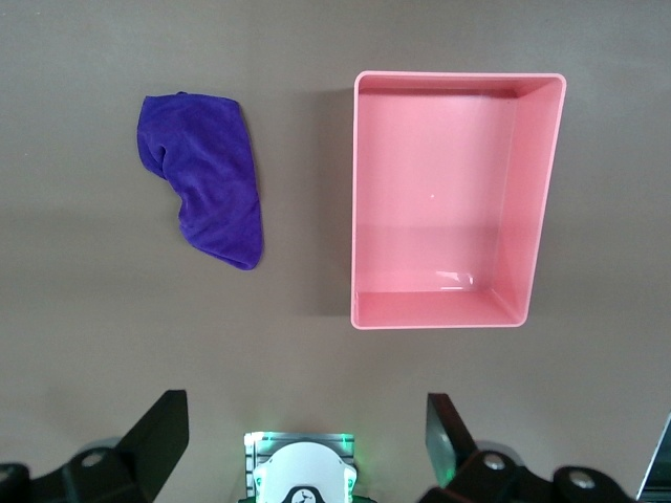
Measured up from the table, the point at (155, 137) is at 25 mm.
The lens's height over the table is 582 mm.
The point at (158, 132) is 24 mm above the table.
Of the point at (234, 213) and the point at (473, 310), the point at (234, 213) is lower.
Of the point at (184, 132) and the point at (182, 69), the point at (184, 132) is higher.
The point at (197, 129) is 19 mm above the table.
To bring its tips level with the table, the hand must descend 447 mm.
